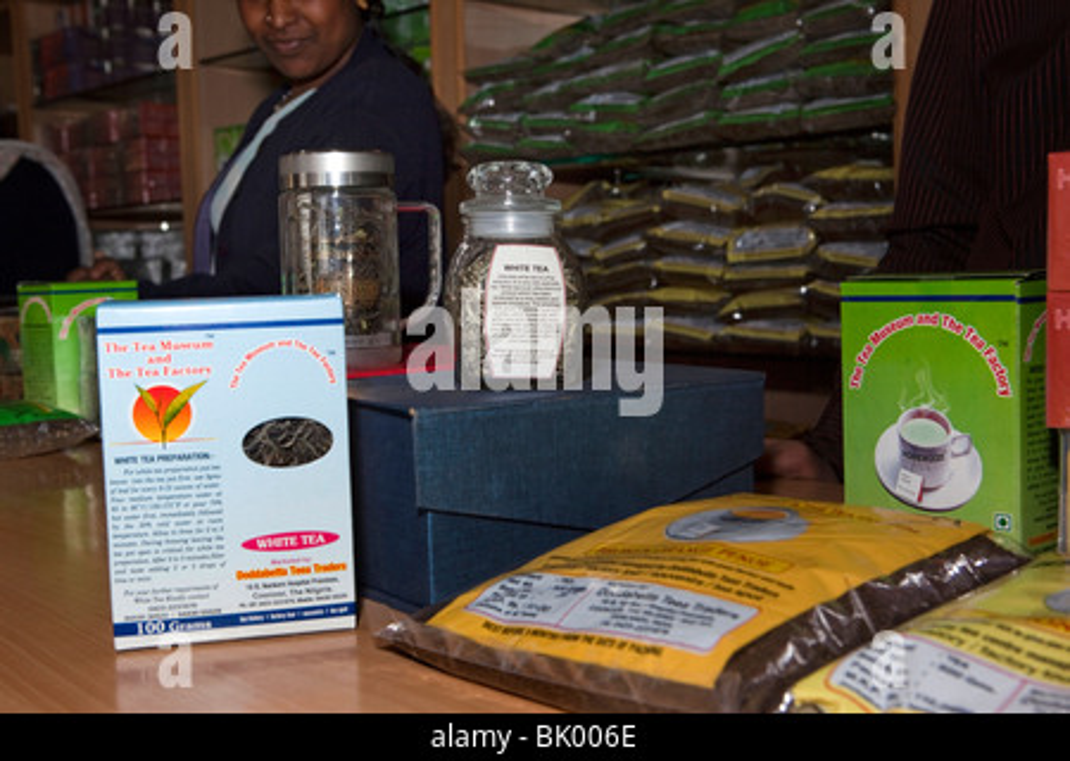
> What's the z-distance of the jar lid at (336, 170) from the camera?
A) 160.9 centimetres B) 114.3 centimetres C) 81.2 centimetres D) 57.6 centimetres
B
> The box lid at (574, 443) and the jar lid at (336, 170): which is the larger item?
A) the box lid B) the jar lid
A
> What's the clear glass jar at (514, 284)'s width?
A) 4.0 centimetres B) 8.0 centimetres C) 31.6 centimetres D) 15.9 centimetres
B
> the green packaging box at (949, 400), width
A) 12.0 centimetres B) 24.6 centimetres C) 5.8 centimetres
A
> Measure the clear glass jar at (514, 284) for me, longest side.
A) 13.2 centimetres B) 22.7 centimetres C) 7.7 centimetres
A
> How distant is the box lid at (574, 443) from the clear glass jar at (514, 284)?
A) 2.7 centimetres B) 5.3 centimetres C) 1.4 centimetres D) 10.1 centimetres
D
